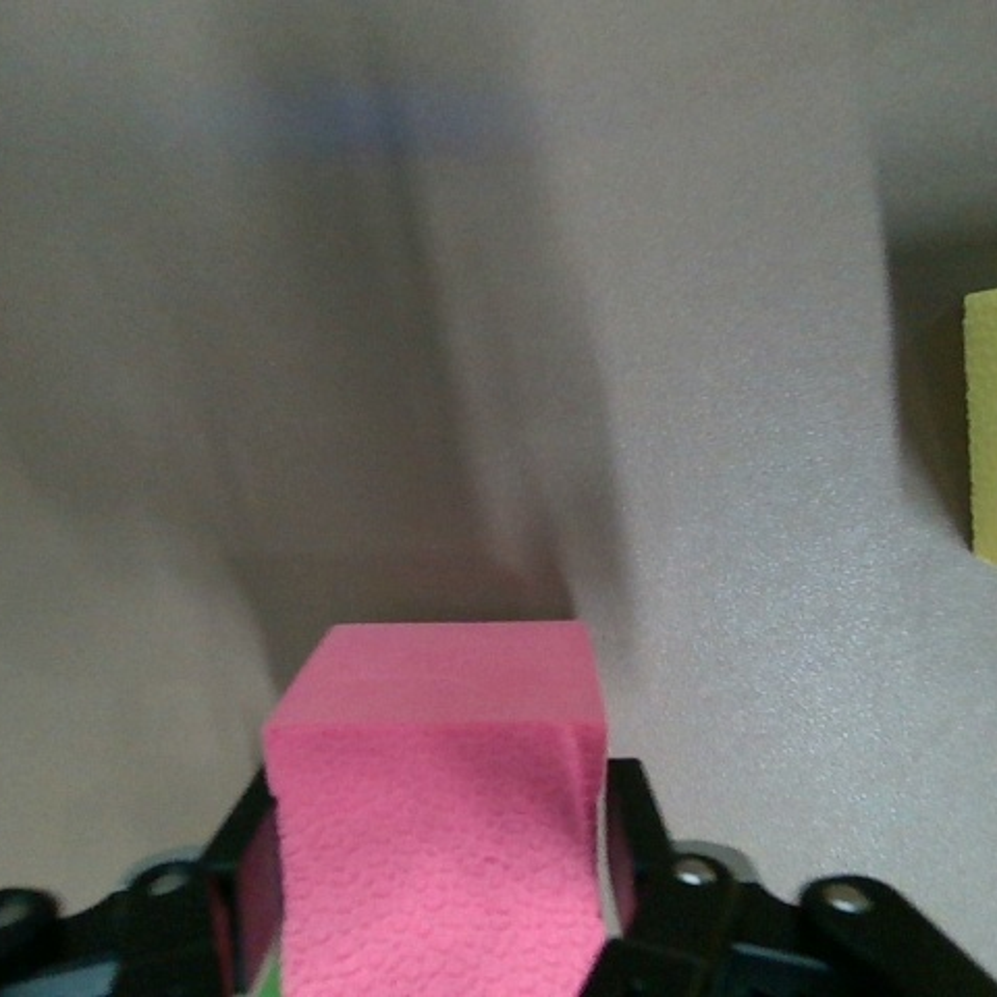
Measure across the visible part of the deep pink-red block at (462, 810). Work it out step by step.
Real span ≈ 5.5 cm
Edge pixels: (279, 810), (595, 810)
Span in pixels = 595 - 279 = 316 px
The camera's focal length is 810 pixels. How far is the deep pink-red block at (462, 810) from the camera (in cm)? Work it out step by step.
Depth = focal length · real span / span in pixels = 810 · 5.5 / 316 = 14.1 cm
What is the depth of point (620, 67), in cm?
17.6
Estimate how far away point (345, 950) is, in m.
0.14
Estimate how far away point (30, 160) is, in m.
0.19
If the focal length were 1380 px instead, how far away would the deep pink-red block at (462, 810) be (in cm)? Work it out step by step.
Depth = focal length · real span / span in pixels = 1380 · 5.5 / 316 = 24.0 cm
